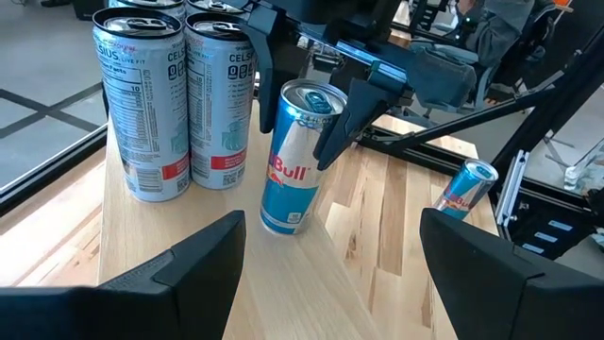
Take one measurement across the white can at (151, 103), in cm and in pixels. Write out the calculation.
Actual size ≈ 5.9 cm
Opposite edges: (106, 105), (186, 102)
Size in pixels = sqrt((186 - 106)^2 + (105 - 102)^2) = 80 px
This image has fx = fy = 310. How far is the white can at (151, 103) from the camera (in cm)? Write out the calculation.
Depth = focal length * actual size / size in pixels = 310 * 5.9 / 80 = 22.9 cm
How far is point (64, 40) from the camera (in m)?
2.528
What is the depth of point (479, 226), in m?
0.577
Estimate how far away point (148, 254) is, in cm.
24.8
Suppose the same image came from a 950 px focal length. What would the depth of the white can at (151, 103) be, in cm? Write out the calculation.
Depth = focal length * actual size / size in pixels = 950 * 5.9 / 80 = 70.1 cm
